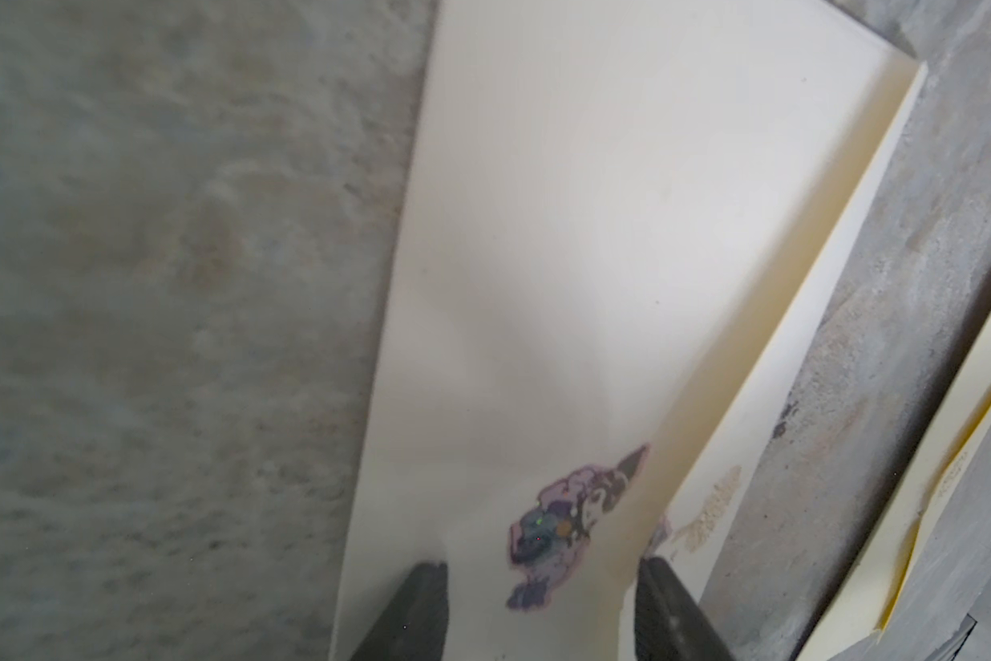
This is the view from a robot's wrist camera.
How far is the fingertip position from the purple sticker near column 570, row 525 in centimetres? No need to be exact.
roughly 2 cm
